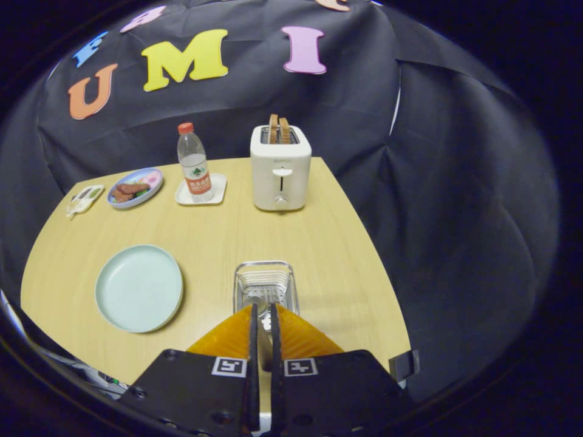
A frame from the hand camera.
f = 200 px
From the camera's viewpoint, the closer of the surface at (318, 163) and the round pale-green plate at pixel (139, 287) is the round pale-green plate at pixel (139, 287).
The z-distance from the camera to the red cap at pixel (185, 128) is 31.4 cm.
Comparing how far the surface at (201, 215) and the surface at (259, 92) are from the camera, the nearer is the surface at (201, 215).
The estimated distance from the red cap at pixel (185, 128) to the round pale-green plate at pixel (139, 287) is 37.5 cm.
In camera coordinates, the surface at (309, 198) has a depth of 50.8 cm.
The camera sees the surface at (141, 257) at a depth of 30.8 cm.
